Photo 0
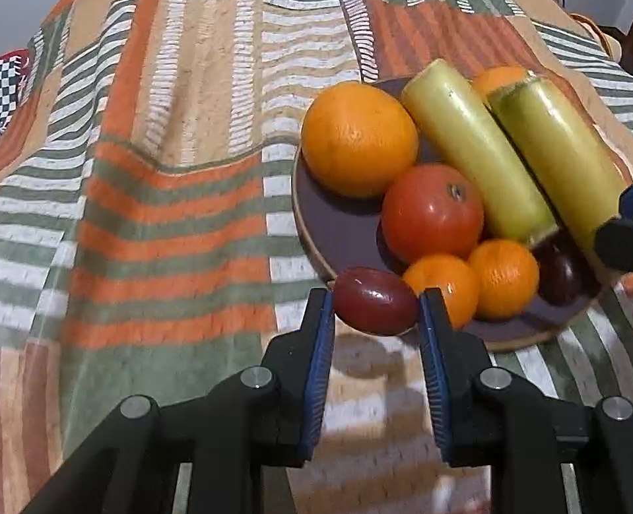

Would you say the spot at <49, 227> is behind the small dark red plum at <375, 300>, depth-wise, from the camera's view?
yes
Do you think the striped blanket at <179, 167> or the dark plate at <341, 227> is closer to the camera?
The dark plate is in front.
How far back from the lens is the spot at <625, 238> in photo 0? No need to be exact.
Around 0.10 m.
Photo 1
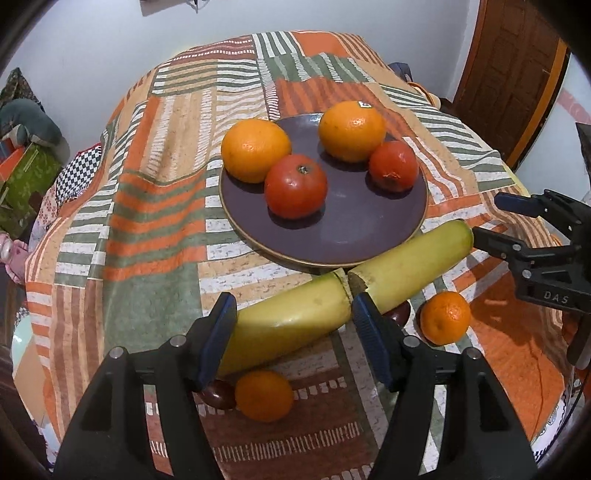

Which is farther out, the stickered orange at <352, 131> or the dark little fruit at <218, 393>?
Probably the stickered orange.
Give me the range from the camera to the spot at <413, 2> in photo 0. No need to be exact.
Close to 0.33 m.
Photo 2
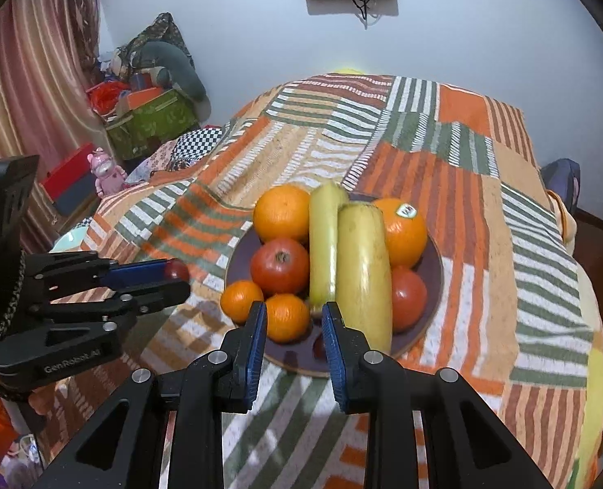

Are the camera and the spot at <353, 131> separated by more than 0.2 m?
yes
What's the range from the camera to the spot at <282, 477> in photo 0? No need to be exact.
0.15 m.
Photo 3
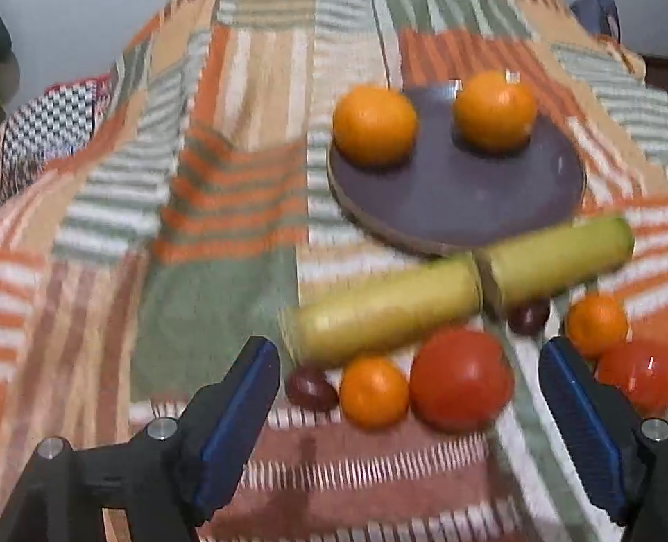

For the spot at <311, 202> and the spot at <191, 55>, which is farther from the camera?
The more distant is the spot at <191, 55>.
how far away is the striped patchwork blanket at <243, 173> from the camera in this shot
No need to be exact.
0.33 m, roughly.
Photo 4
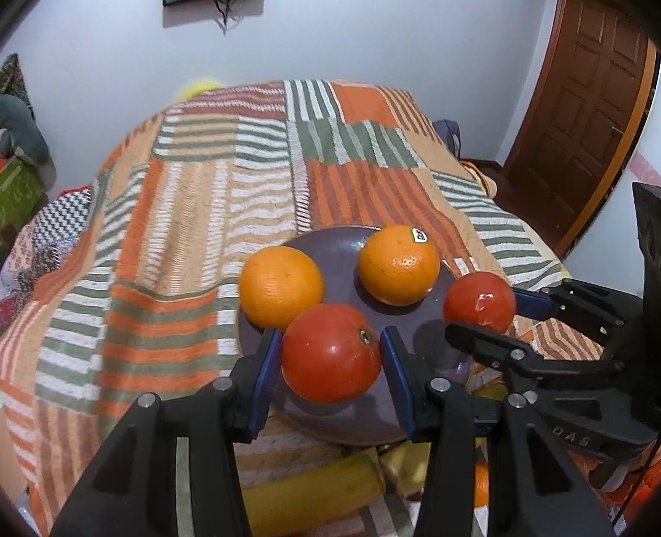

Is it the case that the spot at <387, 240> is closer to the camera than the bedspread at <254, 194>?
yes
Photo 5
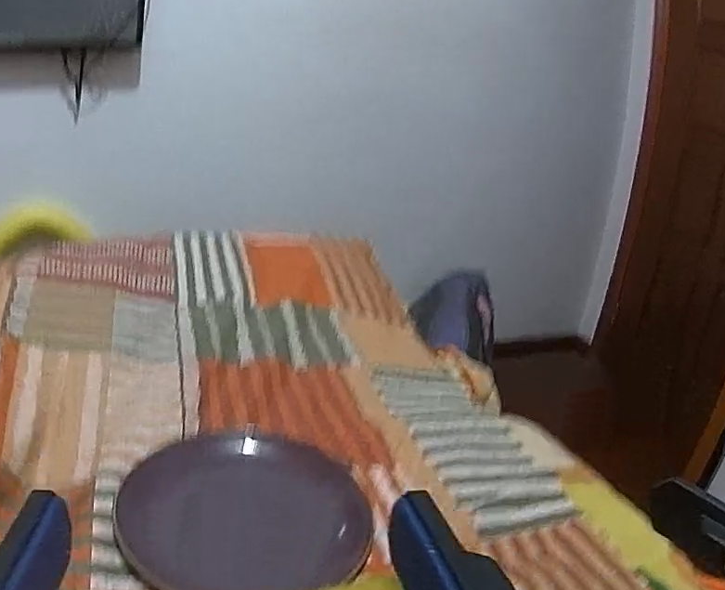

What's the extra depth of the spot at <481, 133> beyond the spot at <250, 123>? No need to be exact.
Close to 0.37 m.
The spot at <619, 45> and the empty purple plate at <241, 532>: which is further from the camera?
The spot at <619, 45> is the more distant one.
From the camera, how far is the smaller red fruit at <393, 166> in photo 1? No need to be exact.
Somewhere near 0.17 m.
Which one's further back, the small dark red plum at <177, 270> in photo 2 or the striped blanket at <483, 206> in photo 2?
the striped blanket
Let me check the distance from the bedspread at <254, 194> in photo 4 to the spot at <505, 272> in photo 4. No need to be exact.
My estimate is 0.31 m.
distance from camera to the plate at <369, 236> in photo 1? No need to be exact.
Looks like 0.17 m.
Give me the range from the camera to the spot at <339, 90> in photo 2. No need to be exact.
Approximately 0.42 m.
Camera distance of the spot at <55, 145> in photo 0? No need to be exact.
About 0.26 m from the camera.
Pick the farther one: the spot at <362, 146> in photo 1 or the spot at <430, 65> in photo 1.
The spot at <430, 65> in photo 1, I'd say.
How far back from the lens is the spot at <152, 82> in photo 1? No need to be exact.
0.27 m, roughly.
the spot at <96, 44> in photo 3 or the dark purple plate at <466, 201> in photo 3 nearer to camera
The nearer one is the dark purple plate at <466, 201> in photo 3.
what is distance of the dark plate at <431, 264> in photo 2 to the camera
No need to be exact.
Around 0.20 m.
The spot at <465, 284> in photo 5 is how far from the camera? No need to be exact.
Roughly 1.71 m.
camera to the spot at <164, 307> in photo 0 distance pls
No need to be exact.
0.19 m, roughly.
